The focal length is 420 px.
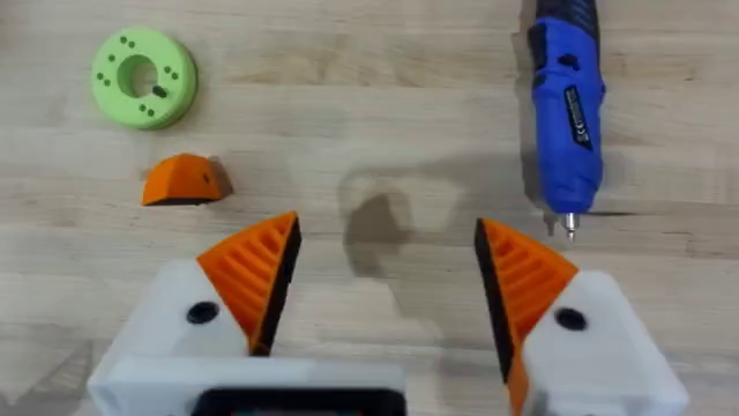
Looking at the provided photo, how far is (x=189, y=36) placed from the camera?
1.271 ft

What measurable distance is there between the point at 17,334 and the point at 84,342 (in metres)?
0.067

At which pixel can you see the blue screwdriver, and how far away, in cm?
(567,110), 32.3 cm

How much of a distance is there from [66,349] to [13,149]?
0.644ft

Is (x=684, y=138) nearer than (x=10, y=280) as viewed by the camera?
Yes

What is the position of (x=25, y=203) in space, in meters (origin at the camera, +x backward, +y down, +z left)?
(-0.399, 0.002, 0.330)

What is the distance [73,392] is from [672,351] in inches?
21.33

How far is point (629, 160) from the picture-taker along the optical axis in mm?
359

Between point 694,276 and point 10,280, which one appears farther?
point 10,280

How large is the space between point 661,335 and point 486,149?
0.709ft

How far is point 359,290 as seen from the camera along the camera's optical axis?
37.7 centimetres

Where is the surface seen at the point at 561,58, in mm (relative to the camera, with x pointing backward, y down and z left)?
(-326, -111, -144)

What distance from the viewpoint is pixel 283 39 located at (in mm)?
381

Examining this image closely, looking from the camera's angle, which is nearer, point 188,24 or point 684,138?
point 684,138

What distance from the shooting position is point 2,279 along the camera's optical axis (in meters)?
0.402

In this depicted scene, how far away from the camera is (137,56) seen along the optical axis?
37.2 centimetres

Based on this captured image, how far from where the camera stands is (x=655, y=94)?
357 mm

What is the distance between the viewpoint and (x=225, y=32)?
0.385 metres
